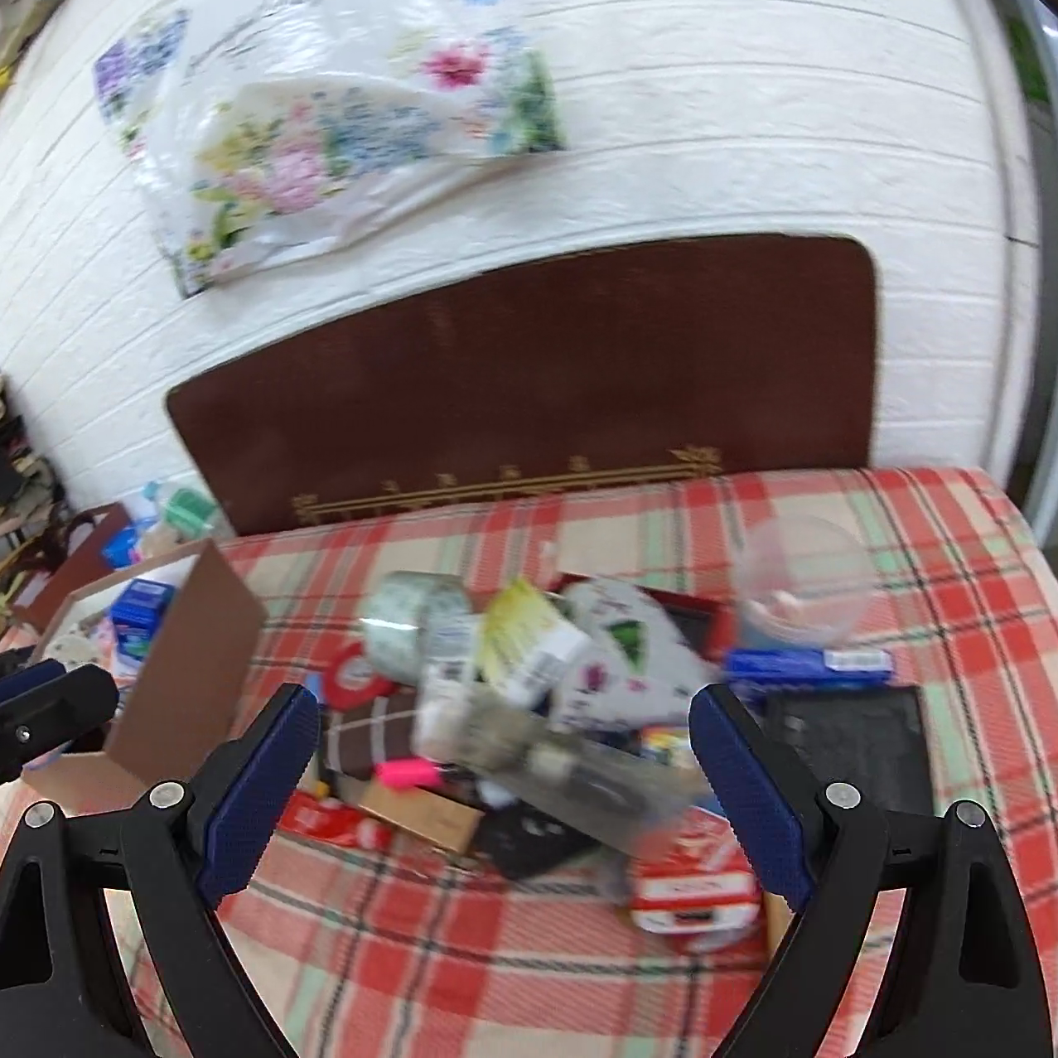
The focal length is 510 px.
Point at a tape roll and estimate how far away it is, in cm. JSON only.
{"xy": [409, 603], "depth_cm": 35.3}
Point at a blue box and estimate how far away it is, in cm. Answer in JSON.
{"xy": [137, 615], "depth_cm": 34.8}
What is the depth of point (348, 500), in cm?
62.0
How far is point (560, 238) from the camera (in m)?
0.40
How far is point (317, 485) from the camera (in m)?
0.61
